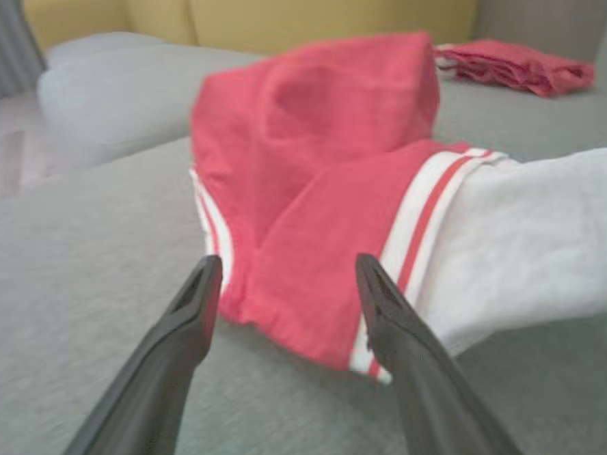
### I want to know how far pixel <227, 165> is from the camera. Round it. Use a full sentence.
From the lens, pixel <227, 165> is about 21 centimeters away.

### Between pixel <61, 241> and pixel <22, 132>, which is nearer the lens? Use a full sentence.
Of the two, pixel <22, 132> and pixel <61, 241>, the one nearest the camera is pixel <61, 241>.

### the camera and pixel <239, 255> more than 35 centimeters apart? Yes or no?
no

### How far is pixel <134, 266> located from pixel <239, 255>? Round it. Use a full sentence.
Pixel <134, 266> and pixel <239, 255> sit about 7 centimeters from each other.

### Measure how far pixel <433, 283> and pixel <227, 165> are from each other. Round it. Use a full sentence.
In the real scene, pixel <433, 283> and pixel <227, 165> are separated by 14 centimeters, point to point.

